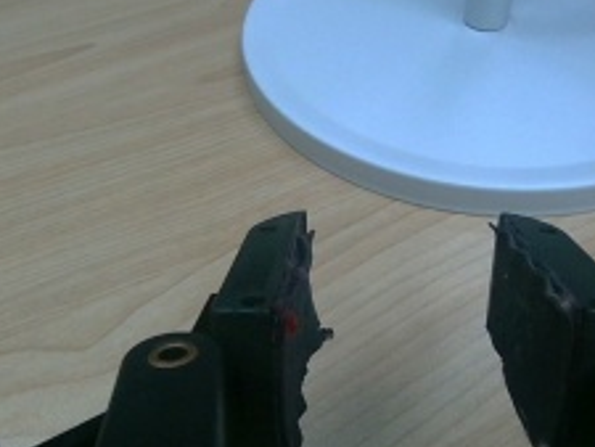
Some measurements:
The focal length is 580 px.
Which one is more in the foreground, the spot at (223, 152) or the spot at (397, 257)?

the spot at (397, 257)

What's the range from the camera to the spot at (183, 366)? Round it.

about 7 cm

Measured from the camera, is the spot at (477, 252) farther than the spot at (305, 432)?

yes

How far from the camera would you say the spot at (535, 202) is? Round it.

about 18 cm

